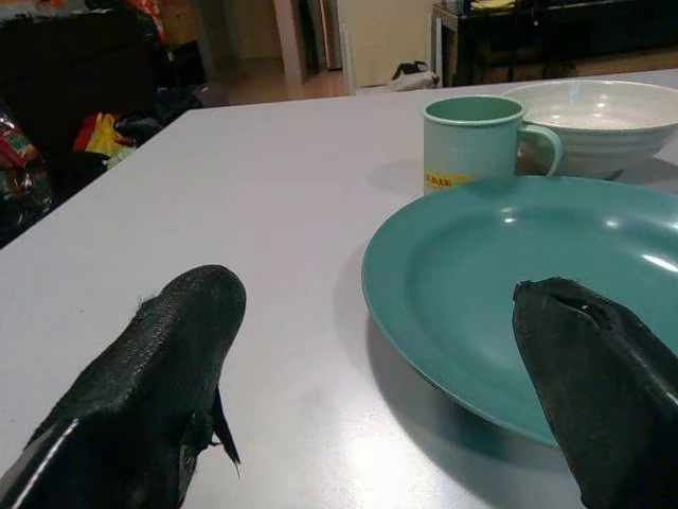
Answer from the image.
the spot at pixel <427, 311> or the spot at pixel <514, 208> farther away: The spot at pixel <514, 208>.
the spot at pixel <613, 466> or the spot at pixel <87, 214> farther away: The spot at pixel <87, 214>.
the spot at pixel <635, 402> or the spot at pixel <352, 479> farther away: The spot at pixel <352, 479>.
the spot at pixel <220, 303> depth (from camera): 3 in.
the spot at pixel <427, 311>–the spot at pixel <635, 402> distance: 7 in.
